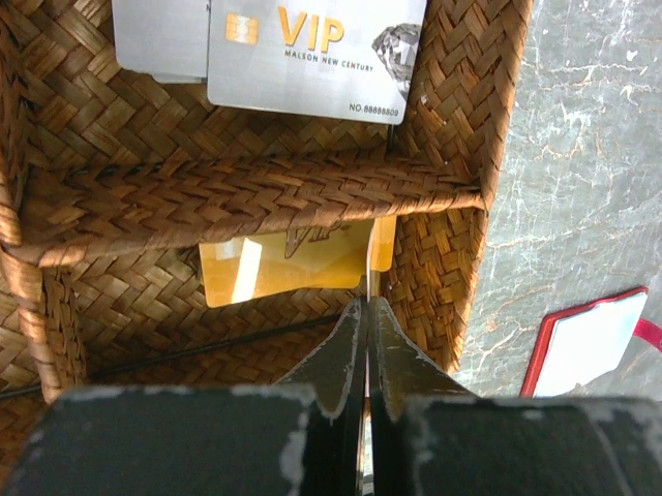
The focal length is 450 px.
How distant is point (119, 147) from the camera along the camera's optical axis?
0.18 metres

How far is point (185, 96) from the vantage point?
0.18 meters

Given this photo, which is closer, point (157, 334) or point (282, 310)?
point (157, 334)

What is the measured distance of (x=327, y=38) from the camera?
0.563 feet

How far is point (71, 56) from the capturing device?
6.39 inches

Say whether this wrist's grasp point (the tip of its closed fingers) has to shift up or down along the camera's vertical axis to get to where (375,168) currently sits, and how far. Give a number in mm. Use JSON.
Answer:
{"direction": "up", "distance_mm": 54}

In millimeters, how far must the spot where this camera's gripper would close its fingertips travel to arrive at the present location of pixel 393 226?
82

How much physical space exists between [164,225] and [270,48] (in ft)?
0.26

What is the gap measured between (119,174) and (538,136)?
9.48 inches

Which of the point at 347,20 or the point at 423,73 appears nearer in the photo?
the point at 347,20

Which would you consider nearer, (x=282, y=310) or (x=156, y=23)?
(x=156, y=23)

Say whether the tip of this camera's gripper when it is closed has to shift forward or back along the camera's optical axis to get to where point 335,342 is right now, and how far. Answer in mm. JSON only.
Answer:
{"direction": "back", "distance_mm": 47}

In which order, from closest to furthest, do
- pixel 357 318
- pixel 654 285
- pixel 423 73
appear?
pixel 357 318
pixel 423 73
pixel 654 285

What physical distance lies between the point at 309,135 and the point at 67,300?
119 mm

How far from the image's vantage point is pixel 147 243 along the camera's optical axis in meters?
0.12

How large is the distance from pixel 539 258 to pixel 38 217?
0.31 meters

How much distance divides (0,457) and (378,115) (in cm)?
19.5

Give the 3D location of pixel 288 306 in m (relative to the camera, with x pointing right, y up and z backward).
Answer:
(-0.022, -0.032, -0.245)

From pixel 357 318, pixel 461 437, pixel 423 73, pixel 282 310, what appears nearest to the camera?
pixel 461 437

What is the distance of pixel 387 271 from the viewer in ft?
0.82

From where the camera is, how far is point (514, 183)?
0.29 metres

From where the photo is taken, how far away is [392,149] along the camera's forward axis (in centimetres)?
22.6

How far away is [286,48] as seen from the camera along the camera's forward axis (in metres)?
0.17

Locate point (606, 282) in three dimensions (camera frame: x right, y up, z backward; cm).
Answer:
(25.8, -3.2, -39.4)

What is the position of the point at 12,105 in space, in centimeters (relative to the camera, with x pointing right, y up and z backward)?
(-9.2, 4.1, -13.9)

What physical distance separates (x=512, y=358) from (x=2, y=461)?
13.40 inches

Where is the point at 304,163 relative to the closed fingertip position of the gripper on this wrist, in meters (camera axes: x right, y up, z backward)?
(-0.023, 0.055, -0.045)
